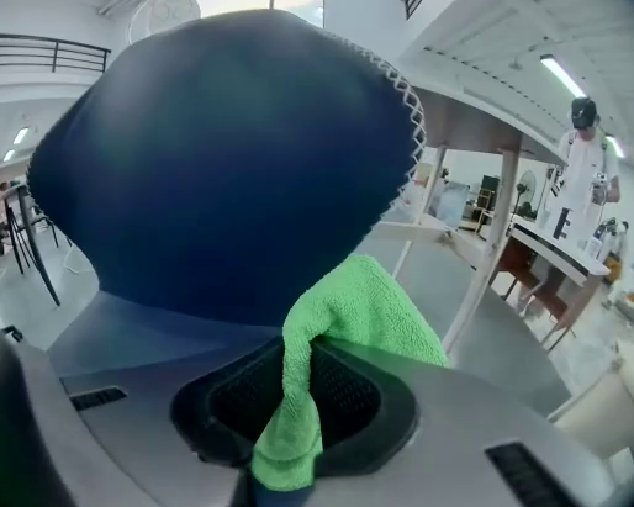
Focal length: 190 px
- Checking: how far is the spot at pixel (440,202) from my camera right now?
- The depth is 249 centimetres.
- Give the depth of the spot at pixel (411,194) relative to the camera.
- Roughly 239 centimetres from the viewpoint.
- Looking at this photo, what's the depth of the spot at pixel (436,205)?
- Maybe 257 centimetres.
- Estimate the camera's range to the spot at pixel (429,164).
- I'd estimate 270 centimetres.
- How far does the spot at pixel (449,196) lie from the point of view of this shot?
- The spot at pixel (449,196) sits about 244 centimetres away.
